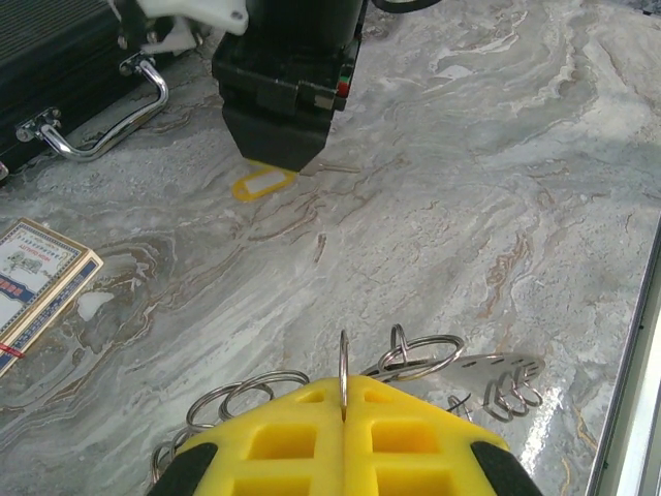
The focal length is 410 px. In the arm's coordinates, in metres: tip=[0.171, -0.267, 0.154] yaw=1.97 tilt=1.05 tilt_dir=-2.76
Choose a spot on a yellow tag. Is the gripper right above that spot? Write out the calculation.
Yellow tag: at (270, 180)
Going straight down, the gripper lands at: (333, 469)
Gap right in the picture ~ -0.051 m
Gap up in the picture ~ 0.194 m
Picture right, in the arm's axes = (cos(yaw), sin(yaw)) = (cos(1.97), sin(1.97)) = (-0.389, 0.921)
Picture up, in the arm's axes = (-sin(yaw), cos(yaw)) = (-0.921, -0.389)
Move = gap right * picture right + gap up * picture up = -0.051 * (-0.389, 0.921) + 0.194 * (-0.921, -0.389) = (-0.159, -0.122) m
Goal = tip + move = (0.171, -0.267) + (-0.159, -0.122) = (0.012, -0.389) m
Distance to move = sqrt((-0.159)**2 + (-0.122)**2) = 0.200 m
Lined up (within 0.02 m)? 0.200 >= 0.02, so no
